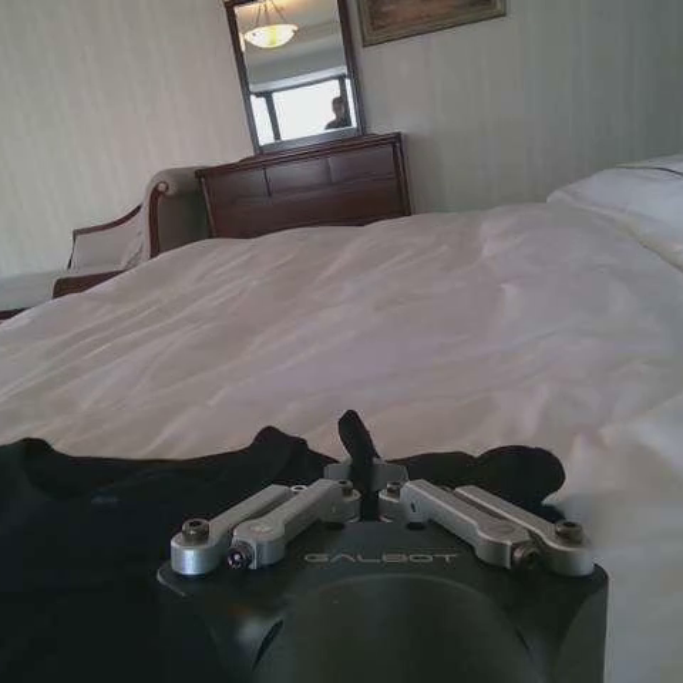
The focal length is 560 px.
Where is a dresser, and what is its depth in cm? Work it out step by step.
Location: (349, 181)
Opposite edges: (207, 208), (405, 172)
Span in pixels = √((405 − 207)² + (208 − 172)²) = 201 px
True span ≈ 112.9 cm
Depth = focal length × true span ÷ span in pixels = 560 × 112.9 ÷ 201 = 314.5 cm
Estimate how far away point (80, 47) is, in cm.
345.2
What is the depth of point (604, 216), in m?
1.055
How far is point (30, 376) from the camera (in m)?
0.694
